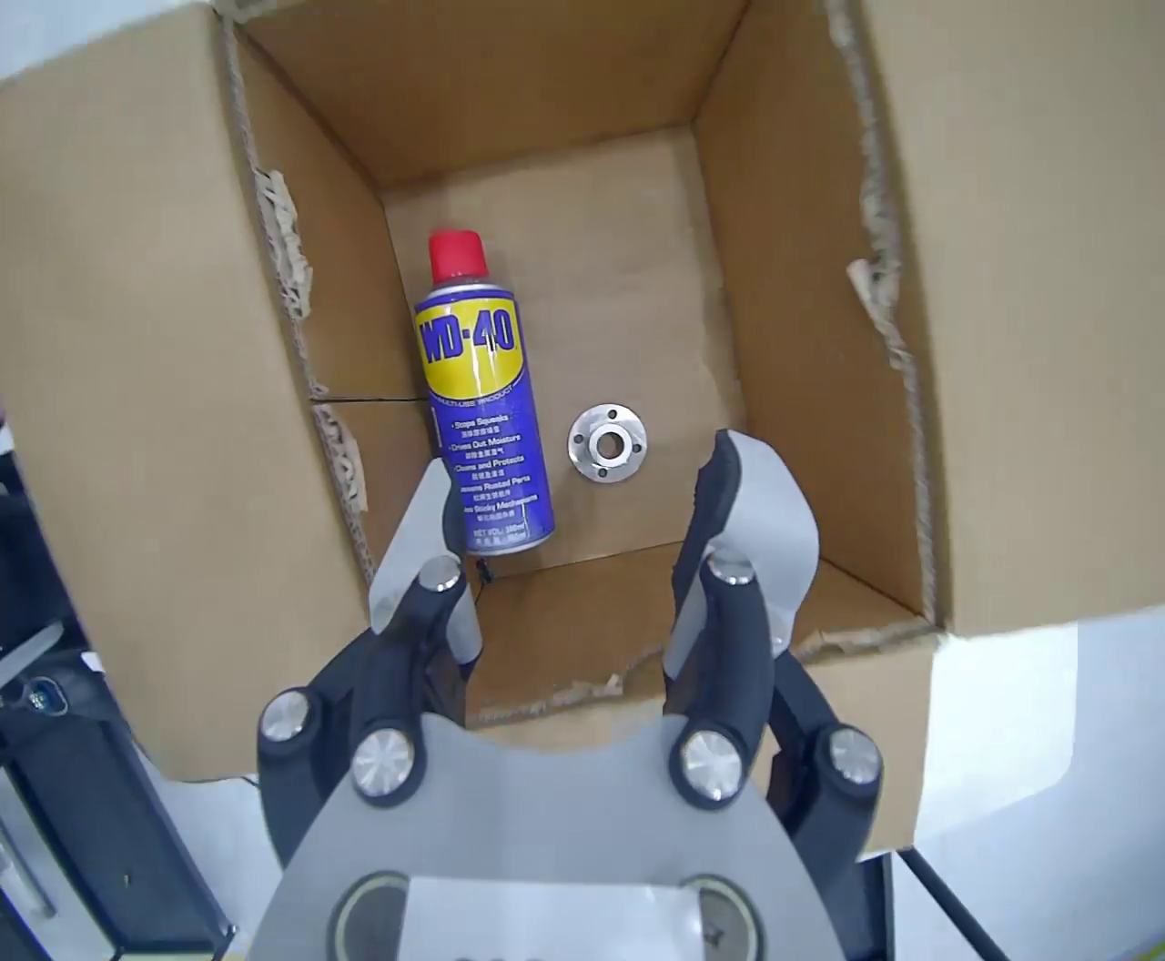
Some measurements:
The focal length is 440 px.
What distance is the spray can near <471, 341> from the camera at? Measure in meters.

Roughly 0.243 meters.

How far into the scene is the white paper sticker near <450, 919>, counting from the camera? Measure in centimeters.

Roughly 4.3 centimeters.

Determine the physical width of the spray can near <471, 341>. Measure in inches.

Roughly 2.3 inches.

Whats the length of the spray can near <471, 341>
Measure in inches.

Roughly 7.6 inches.

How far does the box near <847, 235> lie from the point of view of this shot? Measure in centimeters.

Roughly 17.3 centimeters.

